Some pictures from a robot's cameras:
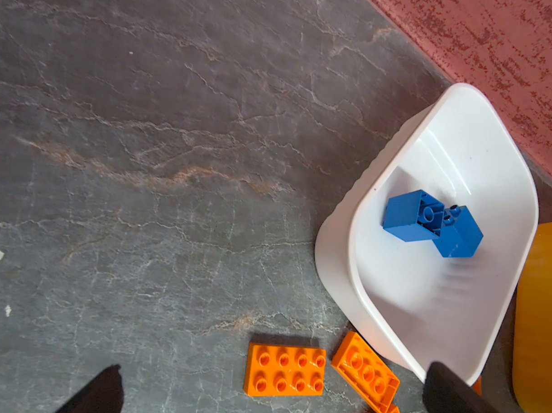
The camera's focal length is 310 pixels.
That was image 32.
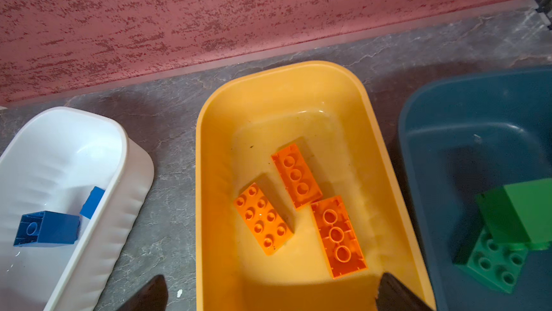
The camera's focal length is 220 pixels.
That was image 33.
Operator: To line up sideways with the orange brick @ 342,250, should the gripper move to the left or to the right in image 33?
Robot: right
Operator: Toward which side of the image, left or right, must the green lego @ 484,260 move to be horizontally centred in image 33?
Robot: left
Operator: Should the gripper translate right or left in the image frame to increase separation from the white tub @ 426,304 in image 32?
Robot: left
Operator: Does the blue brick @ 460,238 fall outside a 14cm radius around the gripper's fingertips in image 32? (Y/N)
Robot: Y
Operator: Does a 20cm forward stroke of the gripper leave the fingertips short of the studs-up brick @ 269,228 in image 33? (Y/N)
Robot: N
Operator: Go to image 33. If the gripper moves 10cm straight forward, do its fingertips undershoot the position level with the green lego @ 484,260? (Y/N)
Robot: N
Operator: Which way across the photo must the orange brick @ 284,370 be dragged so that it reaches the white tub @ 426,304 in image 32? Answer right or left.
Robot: right
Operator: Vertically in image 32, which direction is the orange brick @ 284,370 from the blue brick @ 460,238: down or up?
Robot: down
